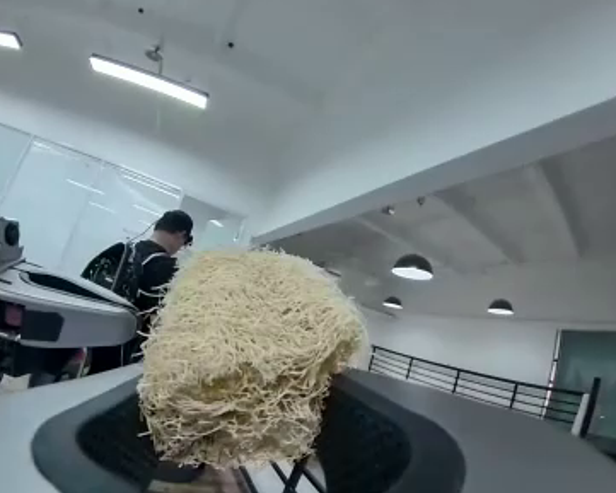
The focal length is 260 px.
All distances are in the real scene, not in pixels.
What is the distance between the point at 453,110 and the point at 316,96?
1.971 m

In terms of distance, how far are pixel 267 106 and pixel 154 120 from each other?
5.215 feet

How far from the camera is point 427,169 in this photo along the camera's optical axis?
1312 millimetres

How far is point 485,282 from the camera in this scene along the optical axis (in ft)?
19.278

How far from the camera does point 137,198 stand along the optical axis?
280.4 cm

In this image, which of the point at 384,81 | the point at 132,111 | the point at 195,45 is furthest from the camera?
the point at 132,111

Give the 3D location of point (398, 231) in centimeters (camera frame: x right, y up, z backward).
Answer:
(193.3, 32.2, -556.4)

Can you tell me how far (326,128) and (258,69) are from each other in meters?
1.050

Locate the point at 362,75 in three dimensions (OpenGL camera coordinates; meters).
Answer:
(0.564, 1.566, -2.194)

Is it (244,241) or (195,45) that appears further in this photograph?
(244,241)

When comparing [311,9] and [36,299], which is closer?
[36,299]

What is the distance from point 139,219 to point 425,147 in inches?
123.08

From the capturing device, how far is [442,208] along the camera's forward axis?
14.333 ft

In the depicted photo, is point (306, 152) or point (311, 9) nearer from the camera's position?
point (311, 9)

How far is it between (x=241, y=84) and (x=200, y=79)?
0.539 m

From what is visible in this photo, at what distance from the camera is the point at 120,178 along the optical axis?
8.845 ft

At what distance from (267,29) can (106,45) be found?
2049 mm

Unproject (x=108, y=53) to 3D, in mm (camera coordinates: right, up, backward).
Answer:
(-2371, 2505, -2171)

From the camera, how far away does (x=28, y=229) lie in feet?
6.576

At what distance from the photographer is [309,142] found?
112.65 inches

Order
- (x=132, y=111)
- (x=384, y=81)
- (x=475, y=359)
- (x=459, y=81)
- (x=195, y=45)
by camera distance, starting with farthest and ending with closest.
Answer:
1. (x=475, y=359)
2. (x=132, y=111)
3. (x=195, y=45)
4. (x=384, y=81)
5. (x=459, y=81)

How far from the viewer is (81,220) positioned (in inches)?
94.50

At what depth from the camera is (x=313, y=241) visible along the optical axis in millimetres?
6885
